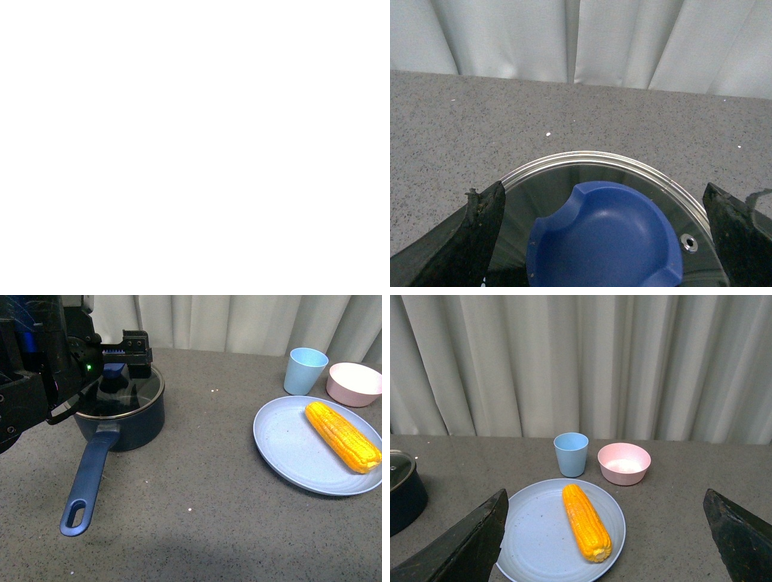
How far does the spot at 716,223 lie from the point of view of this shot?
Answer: That's 9.2 centimeters.
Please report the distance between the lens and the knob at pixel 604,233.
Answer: Depth: 10.0 centimeters.
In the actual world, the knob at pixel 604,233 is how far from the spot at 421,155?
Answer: approx 27.2 centimeters
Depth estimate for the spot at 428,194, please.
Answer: 24.8 centimeters or so.
